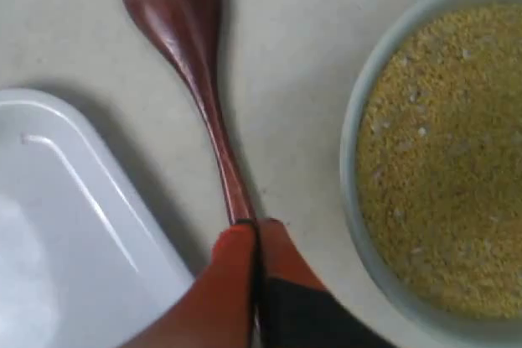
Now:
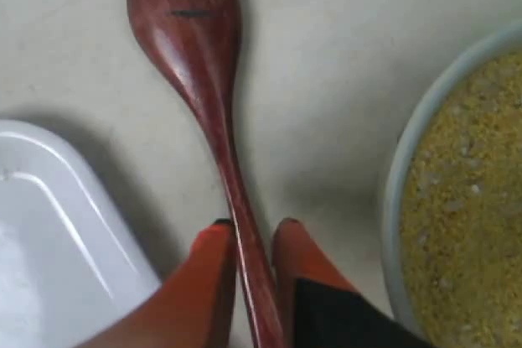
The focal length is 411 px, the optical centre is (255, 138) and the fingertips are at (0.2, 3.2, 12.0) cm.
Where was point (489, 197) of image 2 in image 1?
[435, 138]
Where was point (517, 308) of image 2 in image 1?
[465, 237]
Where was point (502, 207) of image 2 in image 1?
[447, 147]
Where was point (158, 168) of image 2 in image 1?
[155, 130]
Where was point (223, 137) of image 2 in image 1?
[209, 99]
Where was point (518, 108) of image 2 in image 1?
[459, 60]
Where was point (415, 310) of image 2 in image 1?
[372, 236]
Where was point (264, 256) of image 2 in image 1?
[249, 204]
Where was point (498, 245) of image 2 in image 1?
[447, 182]
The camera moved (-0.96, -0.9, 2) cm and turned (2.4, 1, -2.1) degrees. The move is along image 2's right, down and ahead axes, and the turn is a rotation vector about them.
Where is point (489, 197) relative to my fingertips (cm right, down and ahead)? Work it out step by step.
Match in image 1: (435, 138)
Lens distortion: small
Without the rotation = (435, 138) rotated by (-2.4, -1, 2.1) degrees = (426, 162)
Disparity in x = 426 - 489 = -63 px
Pixels from centre = 426 - 255 = 171 px
Depth = (focal length · move right - pixels from centre · move ahead) / disparity = (411 · (-0.96) - 171 · 2) / (-63) = (-394.56 - 342) / (-63) = -736.56 / (-63) = 11.7 cm
Right of the camera = (x - centre x) · depth / focal length = (489 - 255) · 11.7 / 411 = 6.7 cm
Down from the camera = (y - centre y) · depth / focal length = (197 - 138) · 11.7 / 411 = 1.7 cm
Offset = (right, down, depth) - fingertips = (6.7, 1.7, 11.7) - (0.2, 3.2, 12.0) = (6.5, -1.5, -0.3) cm
Between the fingers? no
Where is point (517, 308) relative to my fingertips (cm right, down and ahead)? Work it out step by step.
Match in image 1: (465, 237)
Lens distortion: small
Without the rotation = (465, 237) rotated by (-2.4, -1, 2.1) degrees = (454, 262)
Disparity in x = 454 - 517 = -63 px
Pixels from centre = 454 - 255 = 199 px
Depth = (focal length · move right - pixels from centre · move ahead) / disparity = (411 · (-0.96) - 199 · 2) / (-63) = (-394.56 - 398) / (-63) = -792.56 / (-63) = 12.6 cm
Right of the camera ≈ 7.9 cm
Down from the camera ≈ 5.1 cm
Offset = (right, down, depth) - fingertips = (7.9, 5.1, 12.6) - (0.2, 3.2, 12.0) = (7.7, 1.9, 0.6) cm
Between the fingers? no
